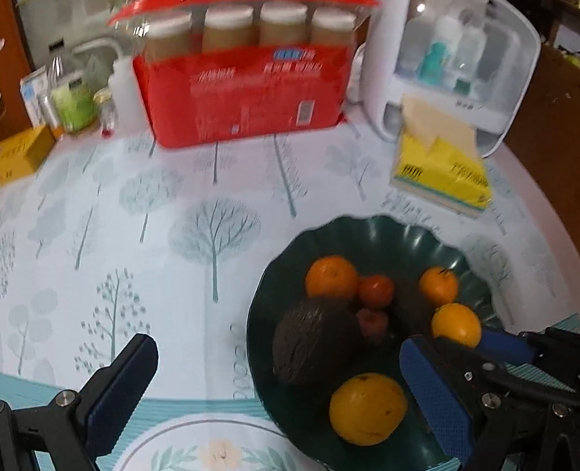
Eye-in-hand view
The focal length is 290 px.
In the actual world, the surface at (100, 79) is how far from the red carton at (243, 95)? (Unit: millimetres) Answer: 295
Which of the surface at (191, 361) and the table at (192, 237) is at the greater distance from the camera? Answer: table at (192, 237)
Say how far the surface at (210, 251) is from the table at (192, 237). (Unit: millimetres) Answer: 27
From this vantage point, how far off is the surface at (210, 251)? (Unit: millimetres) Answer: 281
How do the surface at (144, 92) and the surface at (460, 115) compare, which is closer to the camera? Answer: surface at (144, 92)
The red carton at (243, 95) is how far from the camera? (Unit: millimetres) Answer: 331
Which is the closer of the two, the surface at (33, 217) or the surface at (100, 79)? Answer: surface at (33, 217)
